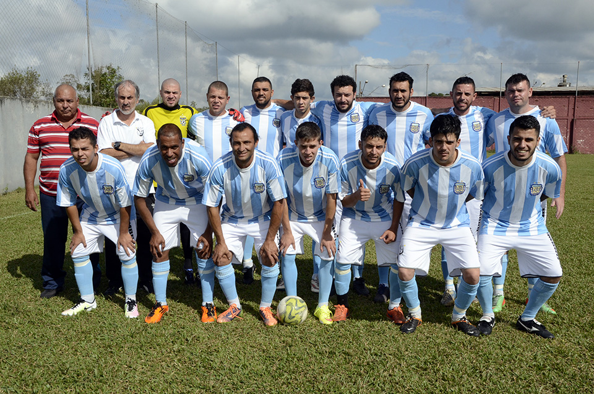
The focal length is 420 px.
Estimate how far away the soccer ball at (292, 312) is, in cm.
373.4
